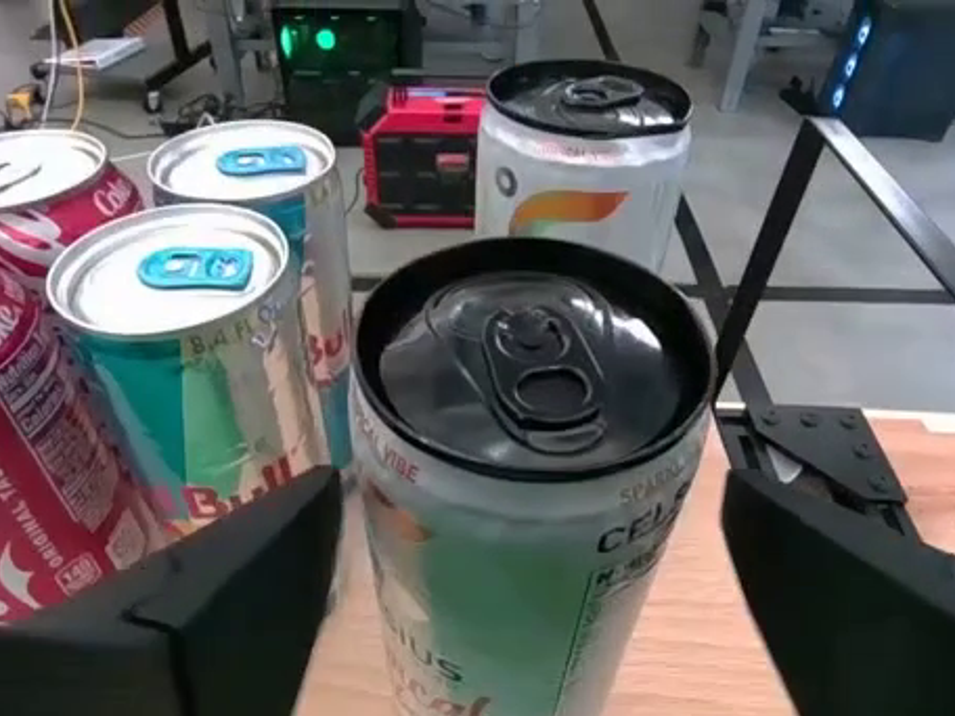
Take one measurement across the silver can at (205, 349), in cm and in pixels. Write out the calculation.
Real size ≈ 4.7 cm
Endpoints: (103, 401), (296, 304)
Size in pixels = √((296 - 103)² + (401 - 304)²) = 216 px
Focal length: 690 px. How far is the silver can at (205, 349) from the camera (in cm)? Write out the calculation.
Depth = focal length · real size / size in pixels = 690 · 4.7 / 216 = 15.0 cm
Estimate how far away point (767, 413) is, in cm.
33.5
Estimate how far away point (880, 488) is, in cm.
30.6
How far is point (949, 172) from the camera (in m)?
2.344
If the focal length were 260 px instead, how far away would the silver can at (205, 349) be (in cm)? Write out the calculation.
Depth = focal length · real size / size in pixels = 260 · 4.7 / 216 = 5.7 cm
